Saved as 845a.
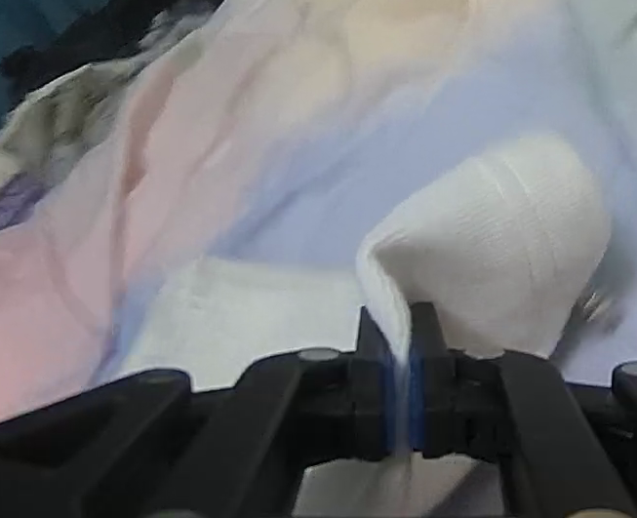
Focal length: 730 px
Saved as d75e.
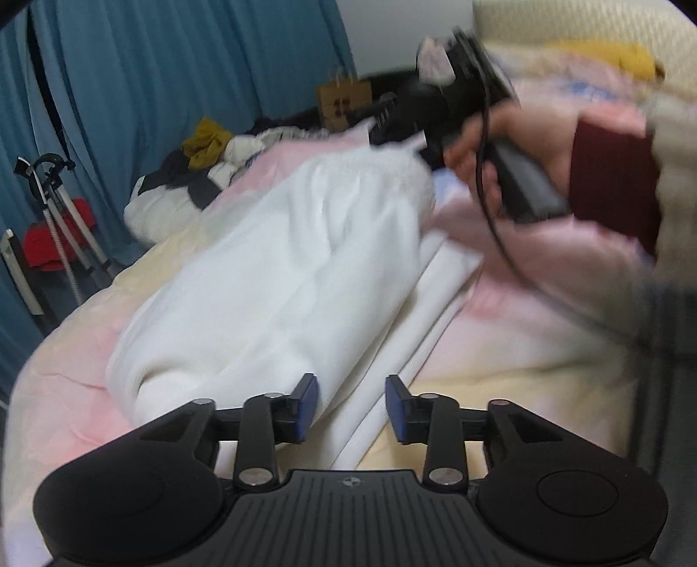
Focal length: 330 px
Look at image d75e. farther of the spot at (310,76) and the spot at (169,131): spot at (310,76)
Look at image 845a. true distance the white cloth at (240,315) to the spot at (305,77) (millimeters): 141
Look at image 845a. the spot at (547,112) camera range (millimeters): 251
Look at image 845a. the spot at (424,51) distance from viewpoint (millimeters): 312
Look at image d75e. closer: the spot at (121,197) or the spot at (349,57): spot at (121,197)
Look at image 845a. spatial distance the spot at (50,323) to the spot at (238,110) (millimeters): 161
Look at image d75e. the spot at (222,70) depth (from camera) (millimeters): 1281
